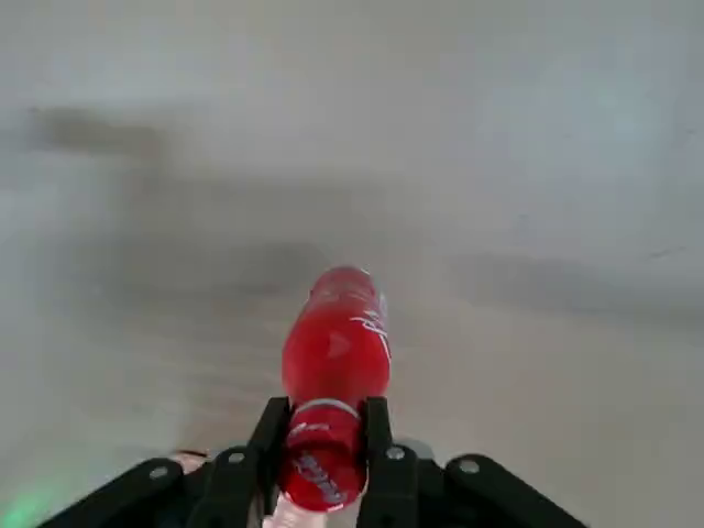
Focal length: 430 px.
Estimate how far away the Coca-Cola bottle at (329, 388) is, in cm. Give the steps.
Actual span ≈ 4.1 cm
Endpoints: (284, 388), (386, 389)
Span in pixels = √((386 − 284)² + (389 − 388)²) = 102 px
Depth = focal length × actual span ÷ span in pixels = 430 × 4.1 ÷ 102 = 17.3 cm
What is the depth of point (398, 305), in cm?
47.2
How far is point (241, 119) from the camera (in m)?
0.454
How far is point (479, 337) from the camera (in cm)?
46.3
